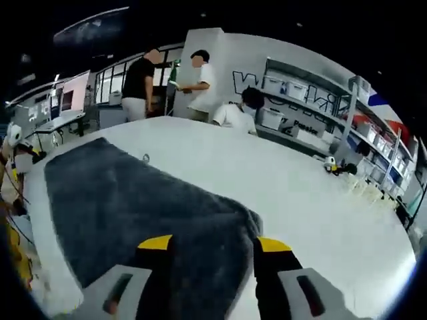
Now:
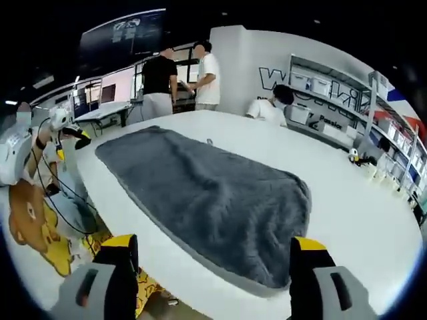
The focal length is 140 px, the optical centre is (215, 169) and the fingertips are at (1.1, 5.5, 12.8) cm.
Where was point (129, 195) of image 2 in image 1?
[55, 228]
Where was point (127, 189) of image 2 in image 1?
[53, 222]
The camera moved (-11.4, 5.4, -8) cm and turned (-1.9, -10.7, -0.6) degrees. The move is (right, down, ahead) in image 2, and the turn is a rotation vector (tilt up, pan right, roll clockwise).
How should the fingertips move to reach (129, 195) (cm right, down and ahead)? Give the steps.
Match in image 1: (55, 228)
Lens distortion: too large to triangulate
Estimated depth ≈ 25.0 cm
Right of the camera ≈ -17.9 cm
Down from the camera ≈ 5.4 cm
From the fingertips = (right, down, depth) - fingertips = (-17.9, 5.4, 25.0) - (1.1, 5.5, 12.8) = (-19.0, -0.1, 12.2) cm
Between the fingers? no
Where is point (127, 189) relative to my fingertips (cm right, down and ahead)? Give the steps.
Match in image 1: (53, 222)
Lens distortion: too large to triangulate
Estimated depth ≈ 25.9 cm
Right of the camera ≈ -19.0 cm
Down from the camera ≈ 4.3 cm
From the fingertips = (right, down, depth) - fingertips = (-19.0, 4.3, 25.9) - (1.1, 5.5, 12.8) = (-20.1, -1.2, 13.1) cm
Between the fingers? no
